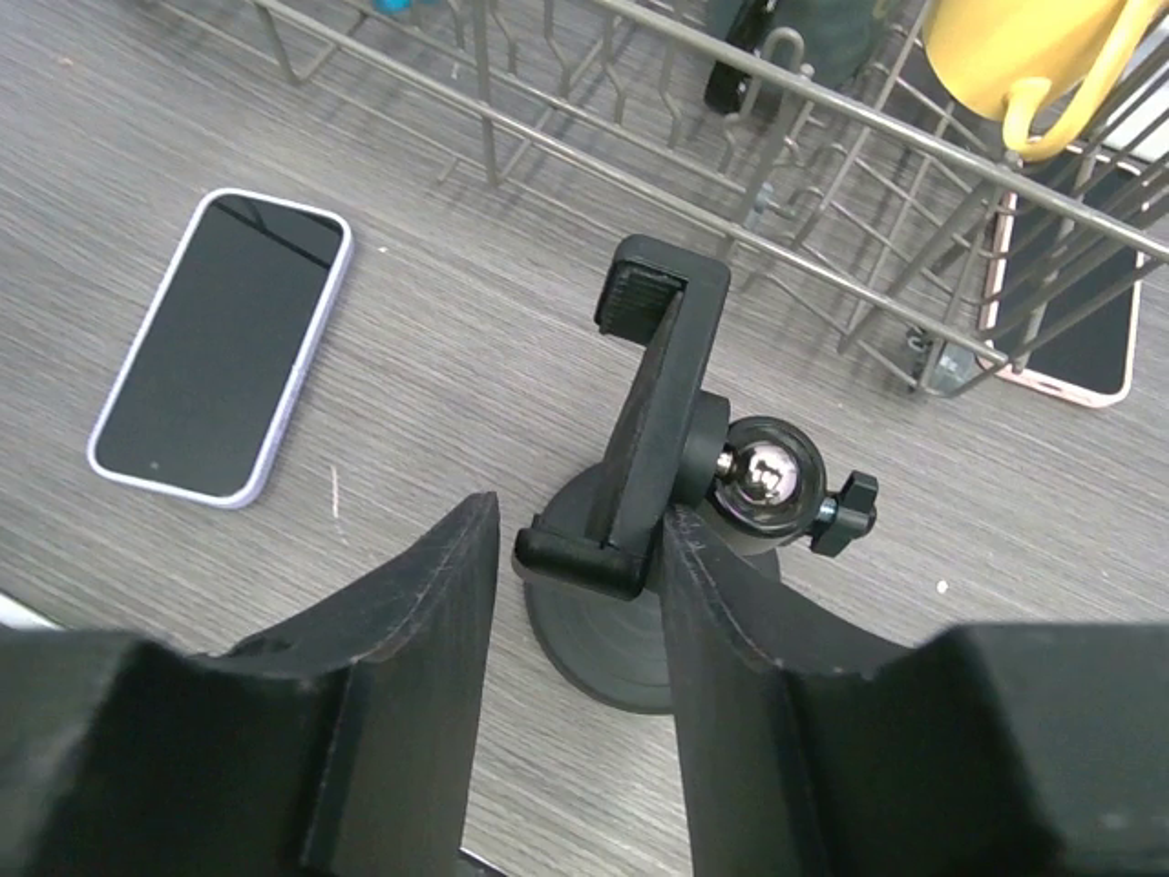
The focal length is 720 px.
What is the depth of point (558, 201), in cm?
37.3
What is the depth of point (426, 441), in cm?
32.9
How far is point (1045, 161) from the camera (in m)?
0.394
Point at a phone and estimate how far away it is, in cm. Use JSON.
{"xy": [192, 419], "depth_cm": 31.3}
